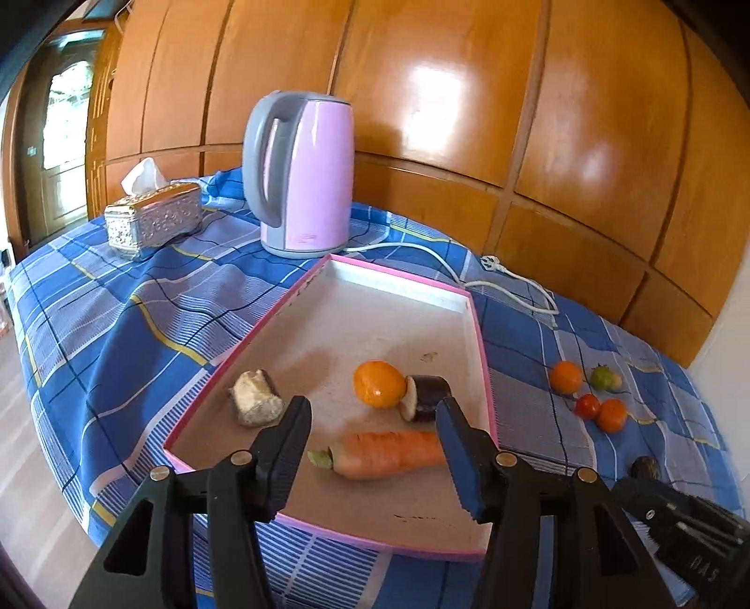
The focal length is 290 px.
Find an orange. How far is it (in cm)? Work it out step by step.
Position in the image: (378, 383)
Edge pixels: (356, 368), (399, 400)
Size in the image = sqrt((399 - 356)^2 + (400 - 368)^2) = 54 px
Real size: about 3.8 cm
Distance = focal length * real size / size in the image = 290 * 3.8 / 54 = 20.4 cm
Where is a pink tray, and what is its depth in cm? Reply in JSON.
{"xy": [350, 311], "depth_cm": 31.1}
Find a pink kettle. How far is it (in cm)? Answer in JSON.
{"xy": [298, 146], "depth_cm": 31.1}
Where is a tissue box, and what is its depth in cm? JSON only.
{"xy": [141, 223], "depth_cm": 32.1}
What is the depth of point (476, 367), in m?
0.247
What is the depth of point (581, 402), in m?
0.244
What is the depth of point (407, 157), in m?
0.485
